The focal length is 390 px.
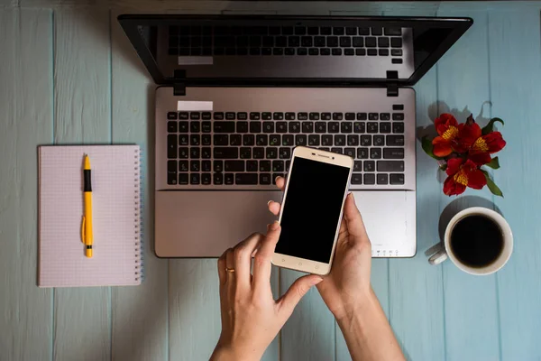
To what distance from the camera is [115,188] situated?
31.4 inches

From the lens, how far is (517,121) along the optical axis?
32.6 inches

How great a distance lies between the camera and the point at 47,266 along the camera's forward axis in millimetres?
794

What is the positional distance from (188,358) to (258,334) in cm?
27

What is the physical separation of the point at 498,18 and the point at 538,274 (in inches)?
21.3

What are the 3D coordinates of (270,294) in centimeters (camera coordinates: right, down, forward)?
(0, 18, 62)

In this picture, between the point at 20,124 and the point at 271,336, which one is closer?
the point at 271,336

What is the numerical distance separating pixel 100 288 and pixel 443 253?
0.69 m

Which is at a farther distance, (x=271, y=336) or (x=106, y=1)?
(x=106, y=1)

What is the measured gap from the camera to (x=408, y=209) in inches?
30.6

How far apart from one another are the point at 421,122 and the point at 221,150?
42 centimetres

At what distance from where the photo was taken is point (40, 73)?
0.82 metres

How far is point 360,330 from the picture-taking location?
0.72 m

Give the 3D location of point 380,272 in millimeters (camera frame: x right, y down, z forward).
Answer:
(227, 188, 812)

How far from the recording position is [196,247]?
2.54ft

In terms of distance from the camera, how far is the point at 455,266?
2.68 feet

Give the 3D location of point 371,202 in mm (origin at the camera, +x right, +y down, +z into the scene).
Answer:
(197, 43, 773)

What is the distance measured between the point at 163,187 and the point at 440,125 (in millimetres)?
540

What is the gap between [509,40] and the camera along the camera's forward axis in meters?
0.83

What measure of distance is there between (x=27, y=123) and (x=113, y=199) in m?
0.25
